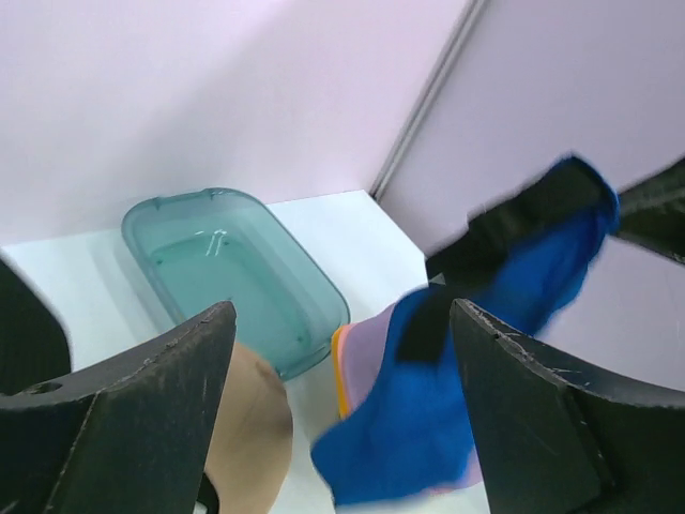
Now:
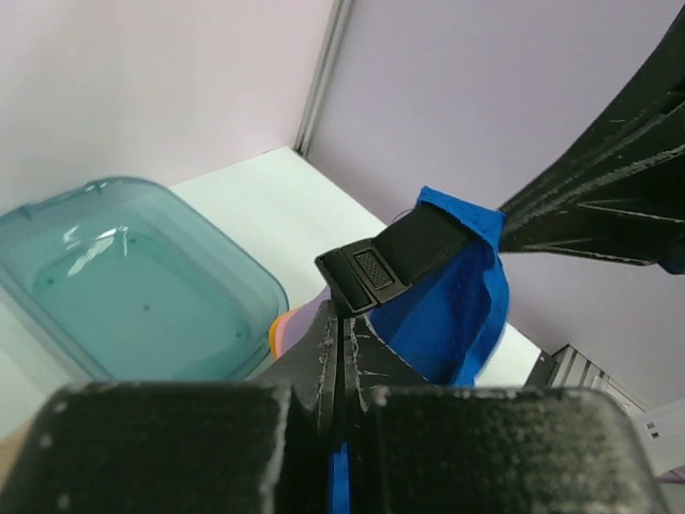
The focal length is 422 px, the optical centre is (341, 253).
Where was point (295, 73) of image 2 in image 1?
[385, 129]
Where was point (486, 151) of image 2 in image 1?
hidden
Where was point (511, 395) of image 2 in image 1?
on the gripper
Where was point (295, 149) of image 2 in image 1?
[371, 194]
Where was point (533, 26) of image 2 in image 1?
[603, 120]
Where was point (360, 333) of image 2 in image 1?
on the gripper
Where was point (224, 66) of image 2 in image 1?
[330, 115]
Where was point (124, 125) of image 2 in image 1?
[243, 149]
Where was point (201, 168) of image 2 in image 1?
[291, 195]
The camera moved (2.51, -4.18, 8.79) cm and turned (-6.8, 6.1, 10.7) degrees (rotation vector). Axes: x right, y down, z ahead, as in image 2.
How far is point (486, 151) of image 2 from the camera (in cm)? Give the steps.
Match in image 1: hidden, so can't triangulate
Depth ≈ 75.4 cm
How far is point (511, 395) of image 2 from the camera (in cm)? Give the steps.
Match in image 1: it moves with the camera, so can't triangulate
Depth ≈ 3.5 cm
